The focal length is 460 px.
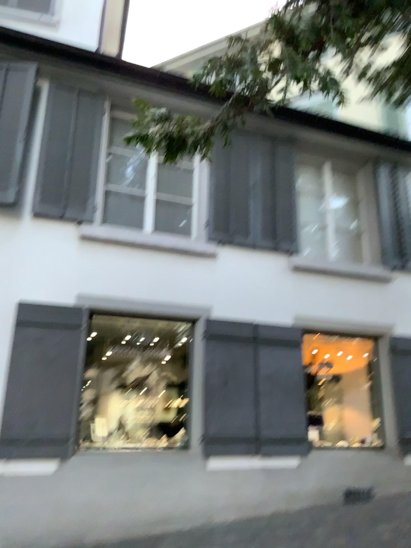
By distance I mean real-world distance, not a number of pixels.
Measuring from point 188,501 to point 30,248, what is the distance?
9.74 feet

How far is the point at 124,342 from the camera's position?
478 centimetres

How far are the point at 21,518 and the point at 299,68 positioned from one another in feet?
14.5

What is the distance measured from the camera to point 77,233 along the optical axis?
4848 mm

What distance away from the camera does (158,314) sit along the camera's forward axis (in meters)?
4.97

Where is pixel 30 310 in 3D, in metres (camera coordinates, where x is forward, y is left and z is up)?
(4.45, 1.70, -0.41)

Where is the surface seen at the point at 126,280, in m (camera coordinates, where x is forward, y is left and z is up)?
(4.89, 0.84, -0.13)

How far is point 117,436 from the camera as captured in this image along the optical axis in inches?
176

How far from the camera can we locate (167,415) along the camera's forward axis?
4715 mm

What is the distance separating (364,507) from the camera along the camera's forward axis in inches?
168

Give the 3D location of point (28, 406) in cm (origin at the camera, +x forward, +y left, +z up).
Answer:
(422, 163, -128)

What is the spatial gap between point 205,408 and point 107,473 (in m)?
1.13

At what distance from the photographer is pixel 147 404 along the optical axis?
15.3 ft

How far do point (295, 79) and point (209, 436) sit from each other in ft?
14.8

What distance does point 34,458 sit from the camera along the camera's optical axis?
13.5 ft

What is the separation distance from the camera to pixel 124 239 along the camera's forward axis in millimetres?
4938
